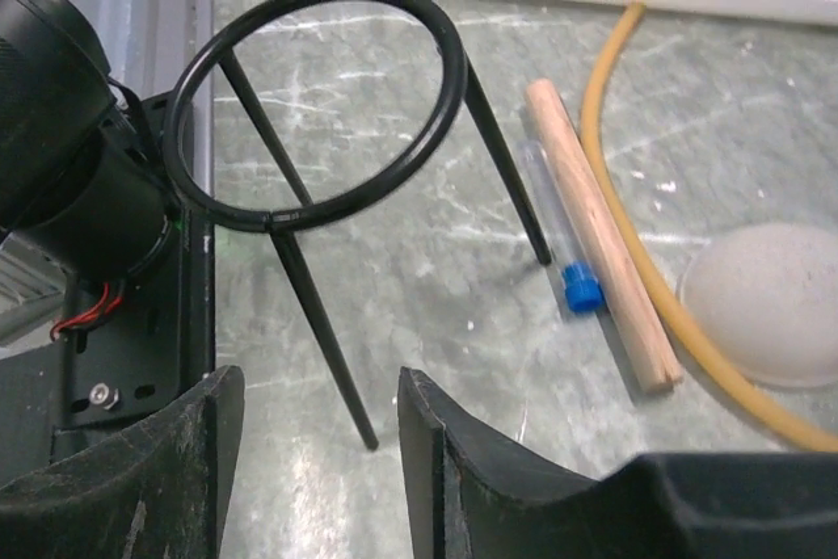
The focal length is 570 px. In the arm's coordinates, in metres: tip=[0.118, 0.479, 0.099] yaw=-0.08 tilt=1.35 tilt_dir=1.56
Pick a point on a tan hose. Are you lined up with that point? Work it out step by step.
Tan hose: pixel (778, 419)
Where the gripper would land if lowered straight down: (388, 458)
Error right in the image ≈ 0.133 m
Error up in the image ≈ 0.004 m
Image right, in the arm's axes = (cos(yaw), sin(yaw)) = (cos(-0.08), sin(-0.08)) = (0.997, -0.080)
Image up, in the arm's axes = (-sin(yaw), cos(yaw)) = (0.080, 0.997)
Move = error right × image right + error up × image up = 0.133 × (0.997, -0.080) + 0.004 × (0.080, 0.997) = (0.133, -0.007) m
Target = tip + move = (0.118, 0.479) + (0.133, -0.007) = (0.251, 0.472) m
Distance to move = √(0.133² + (-0.007)²) = 0.133 m
Lined up (within 0.02 m)? 0.133 ≥ 0.02, so no
